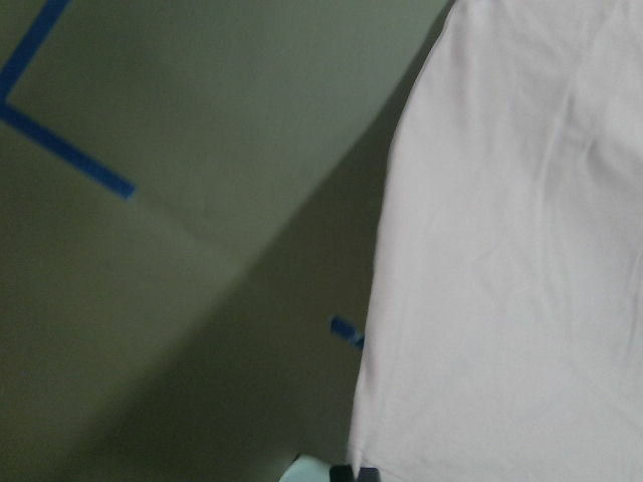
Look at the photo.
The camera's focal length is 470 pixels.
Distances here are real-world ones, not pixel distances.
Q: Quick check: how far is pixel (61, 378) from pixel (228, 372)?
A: About 10.3 cm
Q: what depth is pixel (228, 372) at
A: About 30.7 cm
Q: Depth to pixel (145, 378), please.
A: About 30.0 cm
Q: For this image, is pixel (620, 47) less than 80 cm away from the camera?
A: Yes
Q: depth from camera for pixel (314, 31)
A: About 29.8 cm
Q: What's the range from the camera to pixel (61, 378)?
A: About 29.3 cm
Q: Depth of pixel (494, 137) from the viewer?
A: About 31.9 cm
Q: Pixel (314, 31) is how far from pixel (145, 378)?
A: About 24.7 cm
